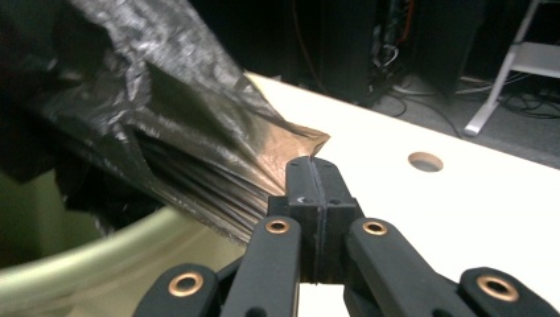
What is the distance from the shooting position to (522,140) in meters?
1.483

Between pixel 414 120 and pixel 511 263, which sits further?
pixel 414 120

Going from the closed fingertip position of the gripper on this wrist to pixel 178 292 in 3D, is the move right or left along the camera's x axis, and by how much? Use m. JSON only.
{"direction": "left", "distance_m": 0.027}

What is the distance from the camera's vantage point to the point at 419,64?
189.6 centimetres

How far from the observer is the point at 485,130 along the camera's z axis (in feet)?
5.199

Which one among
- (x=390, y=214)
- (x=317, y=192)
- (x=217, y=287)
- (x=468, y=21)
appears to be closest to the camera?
(x=217, y=287)

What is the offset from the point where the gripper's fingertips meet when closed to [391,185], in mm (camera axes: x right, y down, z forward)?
(141, 30, 273)

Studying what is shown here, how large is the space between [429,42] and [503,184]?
1676 millimetres

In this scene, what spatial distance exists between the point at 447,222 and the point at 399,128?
0.660 ft

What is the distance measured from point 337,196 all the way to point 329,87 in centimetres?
174.4

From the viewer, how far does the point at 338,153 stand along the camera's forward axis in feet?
1.466

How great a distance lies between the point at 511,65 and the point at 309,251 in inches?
80.68

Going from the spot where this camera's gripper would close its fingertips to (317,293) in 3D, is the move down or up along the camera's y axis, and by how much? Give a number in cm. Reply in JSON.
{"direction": "down", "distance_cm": 12.6}

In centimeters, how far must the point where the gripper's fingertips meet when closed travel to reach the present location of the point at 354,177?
30.6

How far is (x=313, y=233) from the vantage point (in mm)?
78

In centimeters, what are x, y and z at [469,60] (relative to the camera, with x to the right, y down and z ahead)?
(131.1, -68.0, 196.9)

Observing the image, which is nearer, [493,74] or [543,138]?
[543,138]

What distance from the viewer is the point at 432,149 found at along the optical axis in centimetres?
43.9

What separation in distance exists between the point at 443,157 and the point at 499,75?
1640 millimetres

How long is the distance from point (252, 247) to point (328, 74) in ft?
5.699

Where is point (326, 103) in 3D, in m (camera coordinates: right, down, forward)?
(0.094, -0.109, 0.575)

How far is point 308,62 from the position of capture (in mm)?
1693

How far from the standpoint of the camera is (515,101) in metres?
1.794

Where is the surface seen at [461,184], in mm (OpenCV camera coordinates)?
(241, 34, 379)

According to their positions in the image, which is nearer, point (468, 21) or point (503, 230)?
point (503, 230)

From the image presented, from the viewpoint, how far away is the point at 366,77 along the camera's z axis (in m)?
1.643

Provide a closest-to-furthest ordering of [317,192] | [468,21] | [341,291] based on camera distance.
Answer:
[317,192], [341,291], [468,21]
